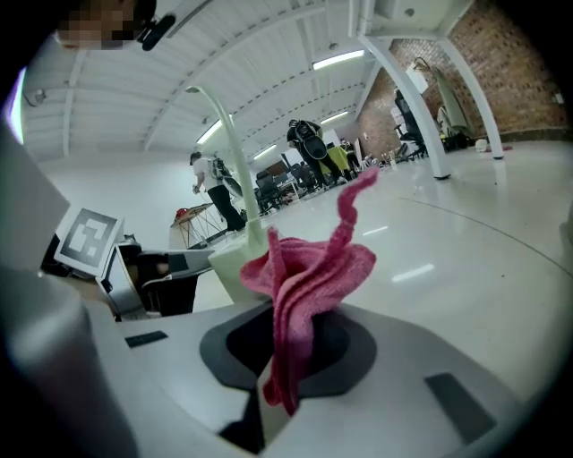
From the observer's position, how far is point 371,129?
12.157 ft

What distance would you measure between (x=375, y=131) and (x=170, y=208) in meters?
6.302

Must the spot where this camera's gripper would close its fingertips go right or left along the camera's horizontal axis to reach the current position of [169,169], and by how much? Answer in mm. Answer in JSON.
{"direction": "left", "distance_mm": 2980}

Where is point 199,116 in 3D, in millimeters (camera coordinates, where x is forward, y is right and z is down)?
(2206, -2087, -2602)

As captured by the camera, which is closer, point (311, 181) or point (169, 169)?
point (169, 169)

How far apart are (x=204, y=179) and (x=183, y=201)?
63.52 inches

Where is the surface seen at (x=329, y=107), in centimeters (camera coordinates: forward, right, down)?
(379.7, 138.2, -441.2)

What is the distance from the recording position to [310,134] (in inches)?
79.86

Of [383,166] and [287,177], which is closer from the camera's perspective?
[383,166]

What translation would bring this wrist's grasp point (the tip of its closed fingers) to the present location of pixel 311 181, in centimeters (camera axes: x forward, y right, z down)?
(418.4, 68.5, -167.3)

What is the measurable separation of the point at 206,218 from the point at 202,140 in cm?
199.5

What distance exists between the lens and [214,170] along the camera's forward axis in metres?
1.756

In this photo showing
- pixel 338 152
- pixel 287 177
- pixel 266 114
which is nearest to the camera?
pixel 338 152

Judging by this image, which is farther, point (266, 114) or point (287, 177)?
point (287, 177)

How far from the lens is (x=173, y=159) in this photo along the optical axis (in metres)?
2.643

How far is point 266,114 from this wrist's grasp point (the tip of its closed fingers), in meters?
4.758

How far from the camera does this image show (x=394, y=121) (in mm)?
2412

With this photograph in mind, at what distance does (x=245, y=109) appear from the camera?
2649 millimetres

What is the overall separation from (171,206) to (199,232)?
889 mm

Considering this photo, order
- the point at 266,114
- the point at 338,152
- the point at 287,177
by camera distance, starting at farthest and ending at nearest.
the point at 287,177
the point at 266,114
the point at 338,152

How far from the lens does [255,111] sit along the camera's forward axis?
2960 mm

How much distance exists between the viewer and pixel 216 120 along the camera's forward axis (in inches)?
103.02

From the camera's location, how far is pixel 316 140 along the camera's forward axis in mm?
2037

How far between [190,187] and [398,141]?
5.692 metres

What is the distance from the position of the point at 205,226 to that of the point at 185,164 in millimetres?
1894

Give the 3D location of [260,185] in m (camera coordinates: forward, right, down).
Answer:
(3.407, -0.772, -1.170)
